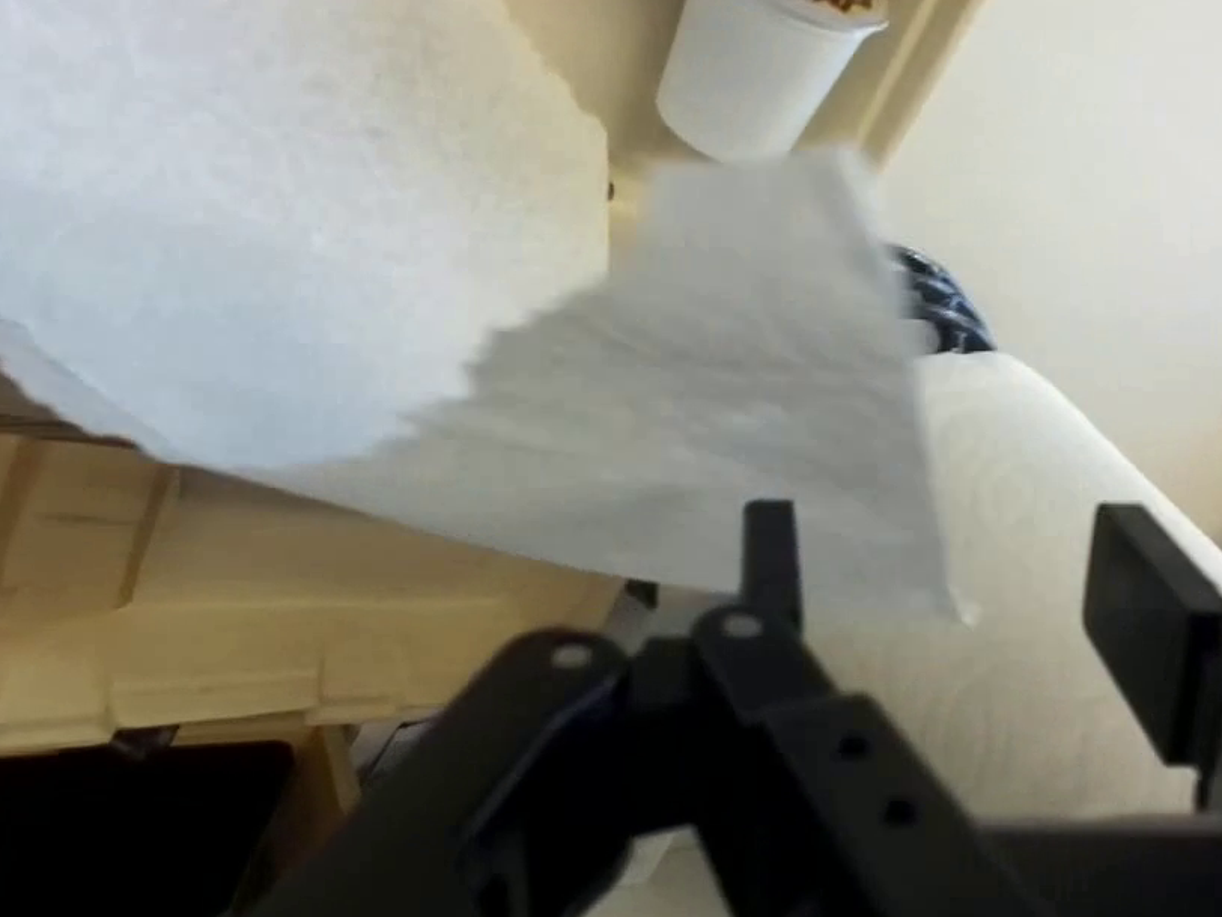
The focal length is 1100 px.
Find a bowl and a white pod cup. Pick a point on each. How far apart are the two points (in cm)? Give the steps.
Bowl: pixel (948, 0), depth ≈ 27.0 cm
White pod cup: pixel (757, 67), depth ≈ 26.1 cm
Difference across the image ≈ 5.1 cm
Depth difference = 27.0 − 26.1 = 0.9 cm
Straight-line distance = √(difference across the image² + depth difference²) = √(5.1² + 0.9²) = 5.2 cm
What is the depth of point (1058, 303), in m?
0.445
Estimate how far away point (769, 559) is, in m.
0.145
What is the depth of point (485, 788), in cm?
9.6
